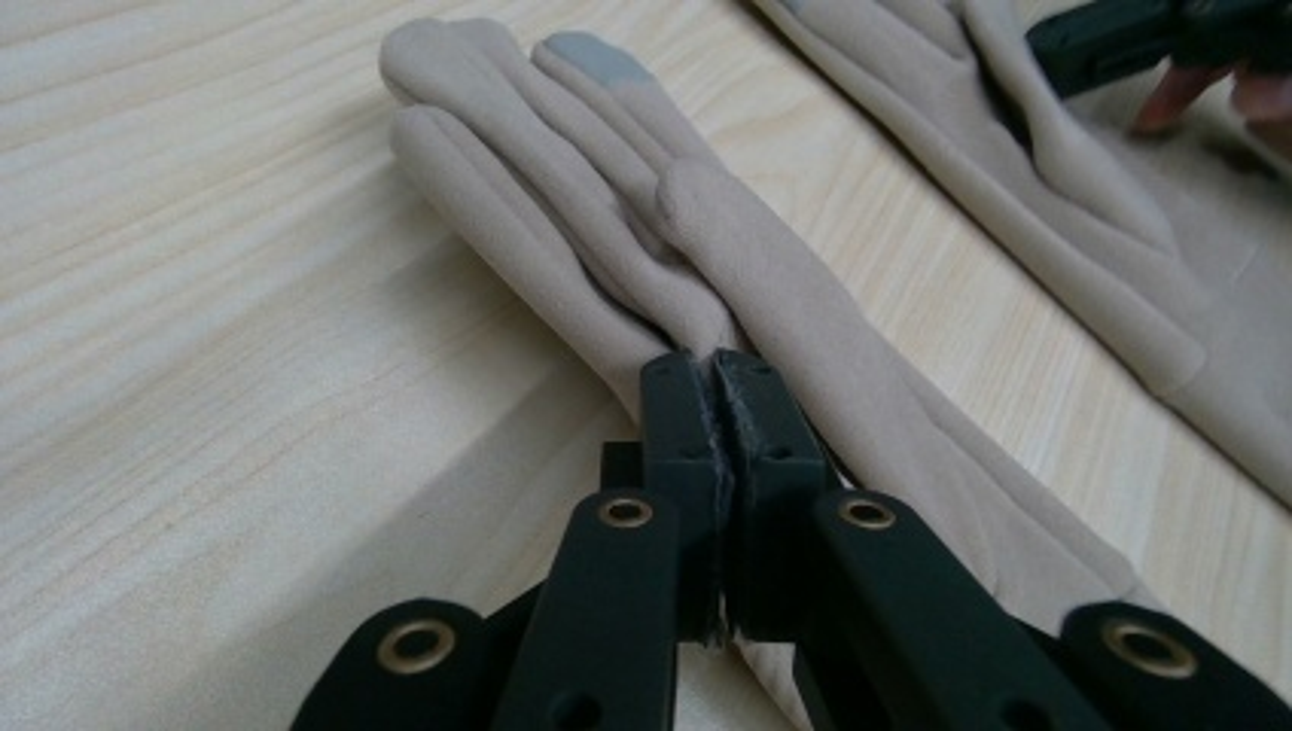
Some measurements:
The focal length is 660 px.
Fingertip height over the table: 2.7 centimeters
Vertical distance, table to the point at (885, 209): 0.0 centimeters
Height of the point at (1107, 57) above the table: 3.3 centimeters
